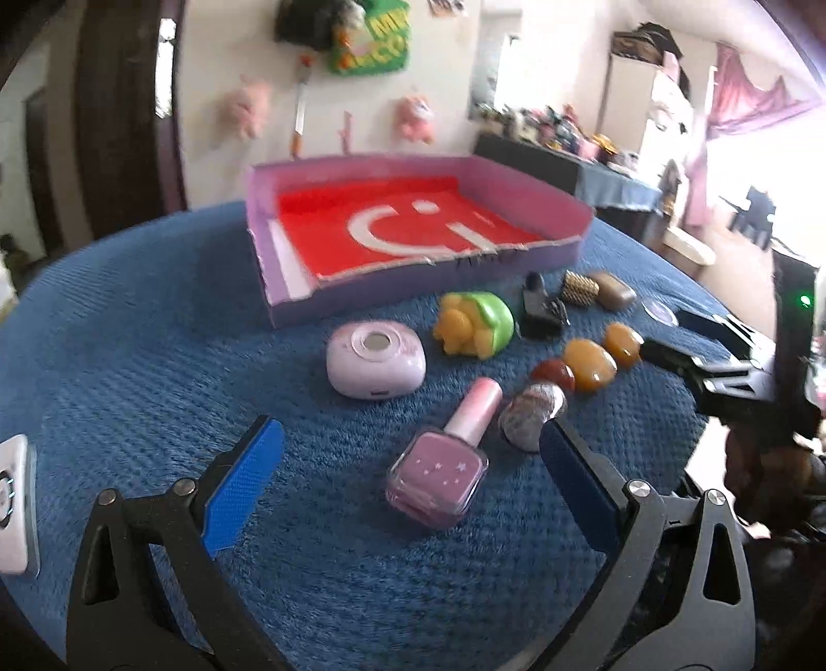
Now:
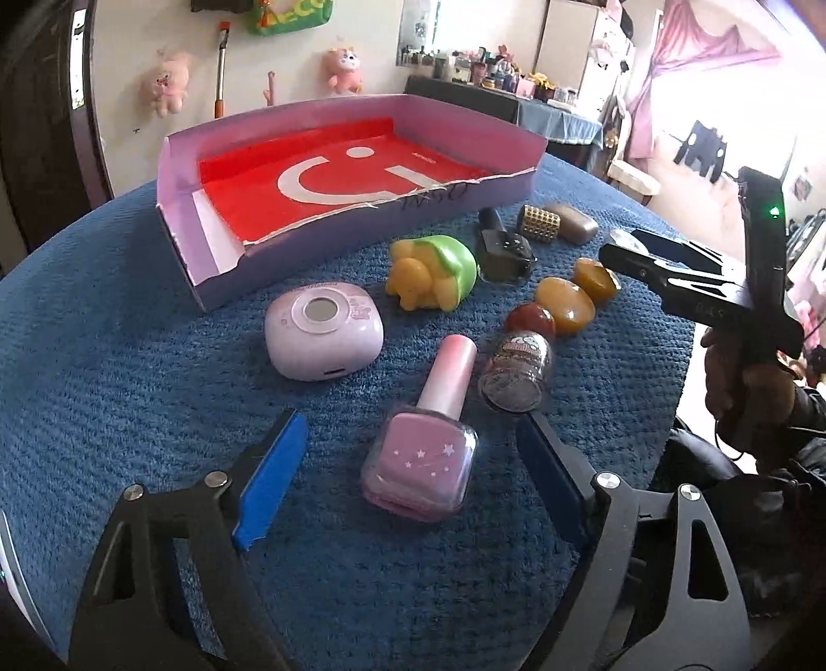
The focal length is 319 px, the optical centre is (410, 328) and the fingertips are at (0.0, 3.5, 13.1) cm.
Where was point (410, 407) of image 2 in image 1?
[436, 429]
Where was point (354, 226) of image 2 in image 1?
[413, 278]
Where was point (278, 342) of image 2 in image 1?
[336, 362]
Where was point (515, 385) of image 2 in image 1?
[528, 425]
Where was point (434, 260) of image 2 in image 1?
[476, 313]
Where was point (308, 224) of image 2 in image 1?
[374, 270]
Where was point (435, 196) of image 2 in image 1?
[487, 258]
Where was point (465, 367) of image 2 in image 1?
[490, 406]
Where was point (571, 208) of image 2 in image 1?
[613, 276]
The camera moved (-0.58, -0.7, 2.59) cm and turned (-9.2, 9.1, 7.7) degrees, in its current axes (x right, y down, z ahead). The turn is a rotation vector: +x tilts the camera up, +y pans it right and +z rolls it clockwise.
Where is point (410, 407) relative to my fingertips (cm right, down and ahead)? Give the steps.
In image 1: (436, 429)
Lens distortion: small
Without the rotation = (436, 429) rotated by (9.2, -9.1, -7.7) degrees = (395, 374)
Parallax in y = 374 - 407 = -33 px
Pixels from centre = 374 - 328 = 46 px
Depth = (focal length · move down - pixels from centre · move ahead) / parallax = (319 · (-0.7) - 46 · 2.59) / (-33) = (-223.3 - 119.14) / (-33) = -342.44 / (-33) = 10.4 cm
Right of the camera = (x - centre x) · depth / focal length = (410 - 410) · 10.4 / 319 = 0.0 cm
Down from the camera = (y - centre y) · depth / focal length = (407 - 328) · 10.4 / 319 = 2.6 cm
From the fingertips = (right, down, depth) - fingertips = (0.0, 2.6, 10.4) - (0.0, 3.5, 13.1) = (0.0, -0.9, -2.7) cm
If I closed now, would that point be between the fingertips? maybe
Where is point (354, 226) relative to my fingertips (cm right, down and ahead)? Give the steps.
In image 1: (413, 278)
Lens distortion: small
Without the rotation = (413, 278) rotated by (9.2, -9.1, -7.7) degrees = (350, 226)
Parallax in x = 350 - 354 = -4 px, too small to triangulate
Depth ≈ 16.9 cm
Right of the camera ≈ -3.1 cm
Down from the camera ≈ -5.7 cm
From the fingertips = (right, down, depth) - fingertips = (-3.1, -5.7, 16.9) - (0.0, 3.5, 13.1) = (-3.1, -9.2, 3.8) cm
If I closed now, would that point be between the fingertips? no
